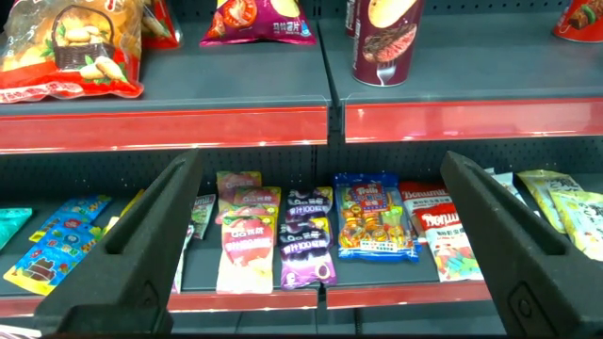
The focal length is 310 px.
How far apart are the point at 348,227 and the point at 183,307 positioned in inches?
14.68

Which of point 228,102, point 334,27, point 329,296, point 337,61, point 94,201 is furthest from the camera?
point 94,201

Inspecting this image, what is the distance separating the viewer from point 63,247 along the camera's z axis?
27.36 inches

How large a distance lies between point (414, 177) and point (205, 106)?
0.65 m

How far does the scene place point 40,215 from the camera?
0.80 m

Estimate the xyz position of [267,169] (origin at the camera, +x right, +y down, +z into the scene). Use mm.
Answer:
(-91, -11, 785)

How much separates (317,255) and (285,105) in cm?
40.0

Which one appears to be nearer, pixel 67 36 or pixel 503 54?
pixel 67 36

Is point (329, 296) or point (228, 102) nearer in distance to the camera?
point (228, 102)

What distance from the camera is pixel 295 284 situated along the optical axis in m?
0.60

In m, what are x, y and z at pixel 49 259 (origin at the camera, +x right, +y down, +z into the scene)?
(-0.563, 0.188, 0.680)

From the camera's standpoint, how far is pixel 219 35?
44.9 centimetres

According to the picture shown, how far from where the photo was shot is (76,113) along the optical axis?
32.9 cm

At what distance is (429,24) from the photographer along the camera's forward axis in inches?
20.43

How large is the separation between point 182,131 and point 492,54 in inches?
16.17

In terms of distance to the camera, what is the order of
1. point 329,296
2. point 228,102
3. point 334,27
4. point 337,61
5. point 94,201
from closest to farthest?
point 228,102
point 337,61
point 334,27
point 329,296
point 94,201

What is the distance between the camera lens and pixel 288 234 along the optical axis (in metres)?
0.69

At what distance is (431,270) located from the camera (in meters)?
0.64

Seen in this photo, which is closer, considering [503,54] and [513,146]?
[503,54]

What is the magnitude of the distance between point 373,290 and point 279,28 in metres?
0.51

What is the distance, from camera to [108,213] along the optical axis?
770 millimetres

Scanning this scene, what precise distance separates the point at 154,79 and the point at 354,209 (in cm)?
48.4

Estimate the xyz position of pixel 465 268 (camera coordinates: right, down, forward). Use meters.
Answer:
(0.332, 0.192, 0.629)
